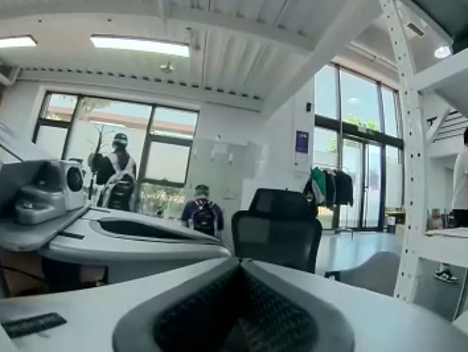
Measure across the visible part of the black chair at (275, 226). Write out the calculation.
Real size: about 51.7 cm
Endpoints: (231, 217), (320, 235)
Apparent size = sqrt((320 - 231)^2 + (235 - 217)^2) = 91 px
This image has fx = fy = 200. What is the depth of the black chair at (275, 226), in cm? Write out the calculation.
Distance from the camera = focal length * real size / apparent size = 200 * 51.7 / 91 = 113.6 cm
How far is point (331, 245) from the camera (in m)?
3.36
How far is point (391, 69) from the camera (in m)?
5.04
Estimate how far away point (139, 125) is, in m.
3.60
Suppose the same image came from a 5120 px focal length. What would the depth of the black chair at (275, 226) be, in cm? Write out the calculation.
Distance from the camera = focal length * real size / apparent size = 5120 * 51.7 / 91 = 2908.8 cm
